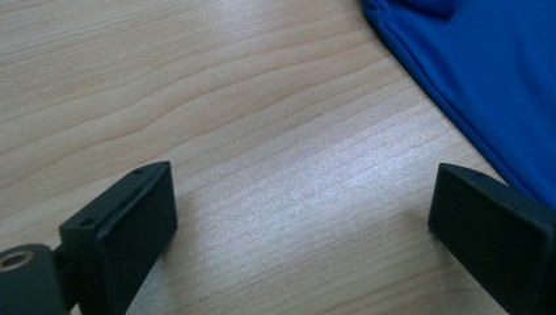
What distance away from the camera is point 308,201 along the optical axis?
0.103 m

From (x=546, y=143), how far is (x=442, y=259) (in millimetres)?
68

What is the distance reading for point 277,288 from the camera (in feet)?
0.296

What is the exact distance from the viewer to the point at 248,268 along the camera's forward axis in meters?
0.093

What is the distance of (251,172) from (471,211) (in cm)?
7.1

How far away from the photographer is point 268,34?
143mm

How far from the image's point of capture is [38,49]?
5.48 inches

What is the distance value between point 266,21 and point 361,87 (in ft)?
0.203

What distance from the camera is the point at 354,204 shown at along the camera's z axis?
0.337ft

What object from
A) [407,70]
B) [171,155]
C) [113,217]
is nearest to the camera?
[113,217]

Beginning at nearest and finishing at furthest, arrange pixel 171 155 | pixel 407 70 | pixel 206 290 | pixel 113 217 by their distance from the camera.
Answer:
pixel 113 217 → pixel 206 290 → pixel 171 155 → pixel 407 70

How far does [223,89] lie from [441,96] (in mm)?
95

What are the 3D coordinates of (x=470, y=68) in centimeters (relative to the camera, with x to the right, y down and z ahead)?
(8.9, -4.1, 13.1)

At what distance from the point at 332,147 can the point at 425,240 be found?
1.83 inches

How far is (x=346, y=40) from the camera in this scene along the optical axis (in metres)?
0.142

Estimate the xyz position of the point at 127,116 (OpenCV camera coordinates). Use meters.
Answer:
(-0.064, -0.018, 0.120)

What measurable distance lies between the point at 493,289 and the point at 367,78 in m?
0.093

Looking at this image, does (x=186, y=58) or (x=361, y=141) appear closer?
(x=361, y=141)

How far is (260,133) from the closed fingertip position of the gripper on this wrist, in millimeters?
24

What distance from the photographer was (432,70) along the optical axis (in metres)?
0.130

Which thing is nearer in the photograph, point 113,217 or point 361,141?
point 113,217

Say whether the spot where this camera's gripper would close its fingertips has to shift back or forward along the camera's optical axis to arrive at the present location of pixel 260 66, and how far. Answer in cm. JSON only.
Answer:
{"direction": "forward", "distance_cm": 2.0}

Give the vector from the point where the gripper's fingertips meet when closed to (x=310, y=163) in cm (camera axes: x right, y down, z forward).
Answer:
(0.3, -0.5, -0.3)

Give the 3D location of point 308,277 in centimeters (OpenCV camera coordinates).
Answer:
(1.0, 3.9, 9.2)

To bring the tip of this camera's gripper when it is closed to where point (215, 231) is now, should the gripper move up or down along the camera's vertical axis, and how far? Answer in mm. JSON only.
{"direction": "down", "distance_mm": 18}

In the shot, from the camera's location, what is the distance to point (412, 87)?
5.02 inches

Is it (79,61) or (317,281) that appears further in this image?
(79,61)
